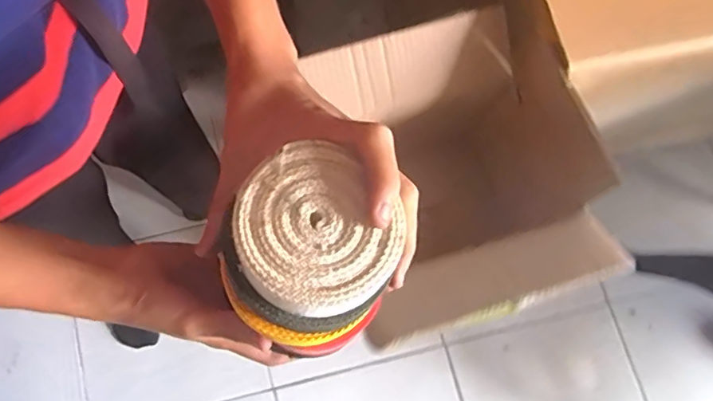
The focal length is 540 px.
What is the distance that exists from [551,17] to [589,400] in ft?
3.30

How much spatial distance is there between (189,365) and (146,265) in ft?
3.11

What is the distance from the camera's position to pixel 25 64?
1.215 ft

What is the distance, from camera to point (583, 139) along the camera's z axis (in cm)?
60.7

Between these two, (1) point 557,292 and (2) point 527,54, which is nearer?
(1) point 557,292

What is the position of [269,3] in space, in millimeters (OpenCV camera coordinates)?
(-56, -125, 342)

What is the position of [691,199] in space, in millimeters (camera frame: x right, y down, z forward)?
(776, 0, 1385)

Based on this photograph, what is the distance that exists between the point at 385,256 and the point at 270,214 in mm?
55

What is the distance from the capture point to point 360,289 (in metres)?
0.24

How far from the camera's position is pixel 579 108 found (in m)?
0.61

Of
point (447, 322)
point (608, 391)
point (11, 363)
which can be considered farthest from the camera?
point (608, 391)

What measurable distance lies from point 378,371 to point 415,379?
0.273 feet

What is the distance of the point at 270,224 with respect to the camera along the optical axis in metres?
0.24

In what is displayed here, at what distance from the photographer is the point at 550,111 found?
0.64 meters

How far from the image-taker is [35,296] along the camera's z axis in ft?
1.03

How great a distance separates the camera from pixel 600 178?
23.59 inches

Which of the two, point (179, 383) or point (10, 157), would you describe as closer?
point (10, 157)

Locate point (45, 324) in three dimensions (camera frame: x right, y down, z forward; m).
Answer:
(-0.686, 0.273, 1.117)

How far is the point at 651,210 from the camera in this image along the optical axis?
1344mm

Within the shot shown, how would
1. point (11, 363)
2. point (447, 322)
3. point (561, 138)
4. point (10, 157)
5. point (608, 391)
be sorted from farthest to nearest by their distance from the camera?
point (608, 391), point (11, 363), point (561, 138), point (447, 322), point (10, 157)

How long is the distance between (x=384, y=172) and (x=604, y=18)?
0.47 meters

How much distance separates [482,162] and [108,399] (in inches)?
36.46

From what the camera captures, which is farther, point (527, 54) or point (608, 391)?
point (608, 391)
